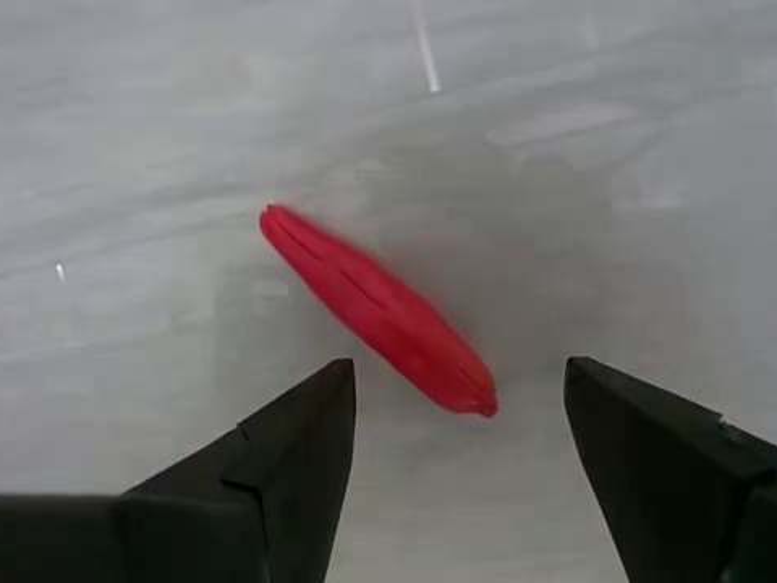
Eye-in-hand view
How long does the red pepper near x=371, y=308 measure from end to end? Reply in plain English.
My estimate is 6.3cm.
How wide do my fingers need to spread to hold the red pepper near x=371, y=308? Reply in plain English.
About 1.4cm.
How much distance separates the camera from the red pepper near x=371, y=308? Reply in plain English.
I'd estimate 10.4cm.
